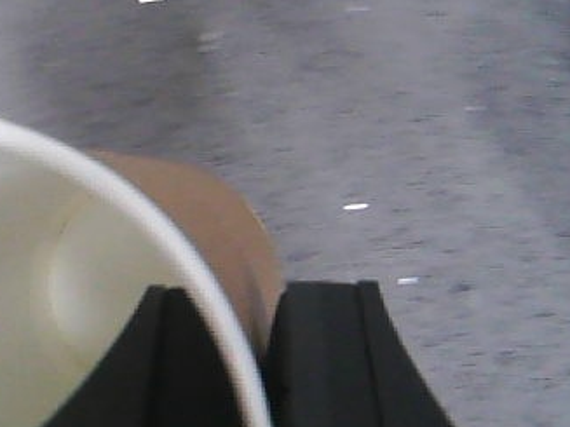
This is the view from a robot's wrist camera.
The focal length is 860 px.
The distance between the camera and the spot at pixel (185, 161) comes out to 332 mm.
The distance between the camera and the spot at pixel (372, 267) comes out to 314 mm.
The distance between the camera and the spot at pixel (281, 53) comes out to 329 mm.
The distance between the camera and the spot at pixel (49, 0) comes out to 352 mm.
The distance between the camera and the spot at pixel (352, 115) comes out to 321 mm.
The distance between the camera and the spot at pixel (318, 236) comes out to 318 mm.
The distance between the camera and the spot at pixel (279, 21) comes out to 331 mm.
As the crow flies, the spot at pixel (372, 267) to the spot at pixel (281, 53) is 89 mm.
